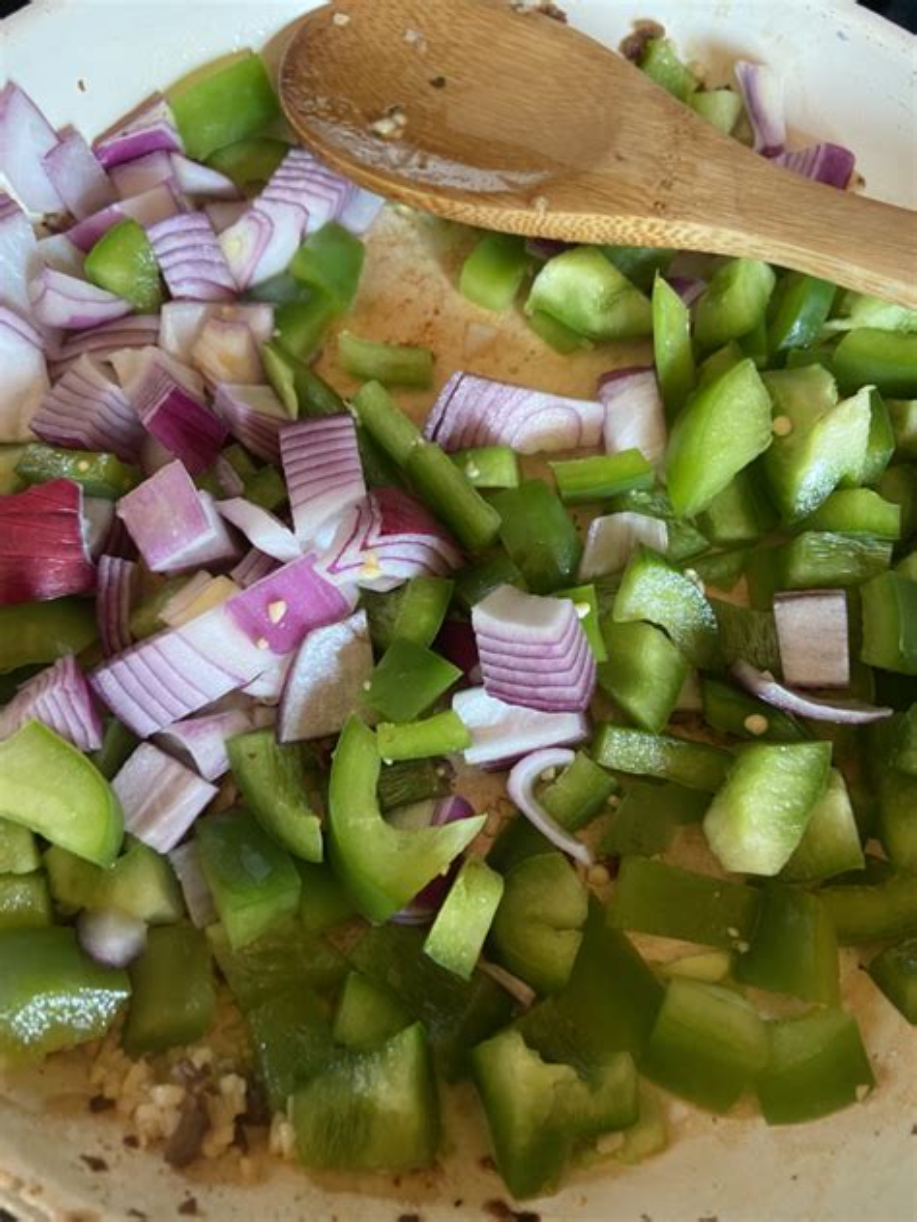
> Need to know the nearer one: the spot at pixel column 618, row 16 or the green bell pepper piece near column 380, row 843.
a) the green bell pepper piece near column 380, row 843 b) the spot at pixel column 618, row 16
a
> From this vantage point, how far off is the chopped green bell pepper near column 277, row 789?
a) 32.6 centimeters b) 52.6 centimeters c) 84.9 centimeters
a
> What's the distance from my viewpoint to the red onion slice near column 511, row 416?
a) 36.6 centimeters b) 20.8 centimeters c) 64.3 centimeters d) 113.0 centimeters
a
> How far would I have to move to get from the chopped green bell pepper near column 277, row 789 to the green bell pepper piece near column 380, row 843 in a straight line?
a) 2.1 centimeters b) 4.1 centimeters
a
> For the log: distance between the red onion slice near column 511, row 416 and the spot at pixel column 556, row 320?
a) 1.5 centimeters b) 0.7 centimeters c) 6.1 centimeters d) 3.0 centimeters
d
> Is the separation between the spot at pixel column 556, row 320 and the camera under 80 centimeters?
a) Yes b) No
a
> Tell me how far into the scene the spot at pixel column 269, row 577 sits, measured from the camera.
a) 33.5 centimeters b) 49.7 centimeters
a
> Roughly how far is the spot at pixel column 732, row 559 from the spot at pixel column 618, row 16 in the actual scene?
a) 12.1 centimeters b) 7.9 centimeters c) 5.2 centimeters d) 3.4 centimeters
a
